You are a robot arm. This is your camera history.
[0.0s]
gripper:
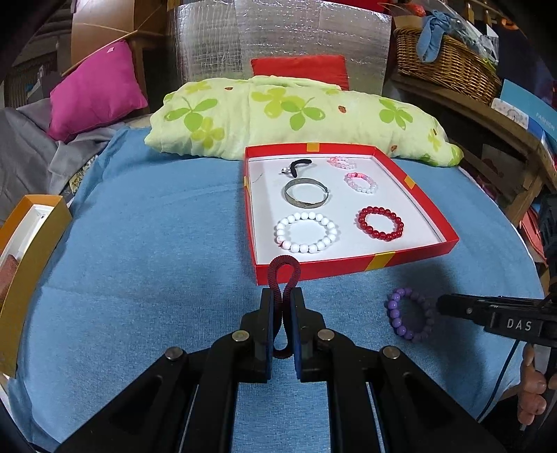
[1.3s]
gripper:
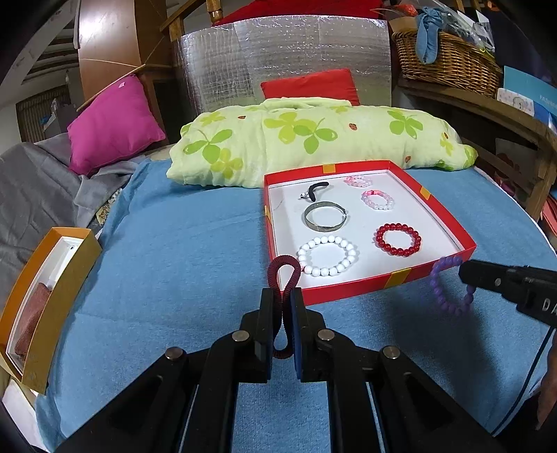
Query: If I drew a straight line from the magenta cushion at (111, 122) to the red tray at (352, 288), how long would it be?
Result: approx. 0.841 m
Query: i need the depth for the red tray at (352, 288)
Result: approx. 0.196 m
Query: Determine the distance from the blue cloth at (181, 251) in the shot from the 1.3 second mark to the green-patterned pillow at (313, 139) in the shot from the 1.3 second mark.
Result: approx. 0.325 m
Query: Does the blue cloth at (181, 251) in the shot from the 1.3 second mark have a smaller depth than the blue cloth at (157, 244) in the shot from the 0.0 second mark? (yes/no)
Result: no
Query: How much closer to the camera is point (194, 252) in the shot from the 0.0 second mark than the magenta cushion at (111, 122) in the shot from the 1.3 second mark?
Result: 0.256 m
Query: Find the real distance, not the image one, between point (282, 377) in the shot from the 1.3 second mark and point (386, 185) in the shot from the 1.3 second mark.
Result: approx. 0.358 m
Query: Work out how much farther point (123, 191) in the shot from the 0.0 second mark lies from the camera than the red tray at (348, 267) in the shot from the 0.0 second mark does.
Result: approx. 0.130 m
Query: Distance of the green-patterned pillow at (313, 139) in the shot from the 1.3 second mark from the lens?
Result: approx. 0.396 m
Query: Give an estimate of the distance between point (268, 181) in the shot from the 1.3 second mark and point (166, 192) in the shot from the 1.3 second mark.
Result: approx. 0.270 m
